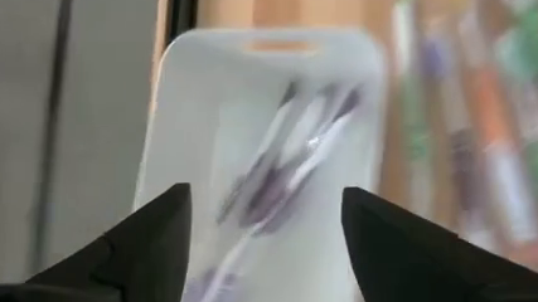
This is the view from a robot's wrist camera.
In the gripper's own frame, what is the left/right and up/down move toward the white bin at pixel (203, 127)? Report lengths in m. The gripper should go 0.030 m left and 0.041 m down.
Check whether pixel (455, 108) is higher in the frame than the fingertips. Yes.
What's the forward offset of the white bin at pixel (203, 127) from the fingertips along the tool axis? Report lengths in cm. Roughly 17.5 cm.
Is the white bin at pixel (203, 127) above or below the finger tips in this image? The white bin at pixel (203, 127) appears above the finger tips in the image.
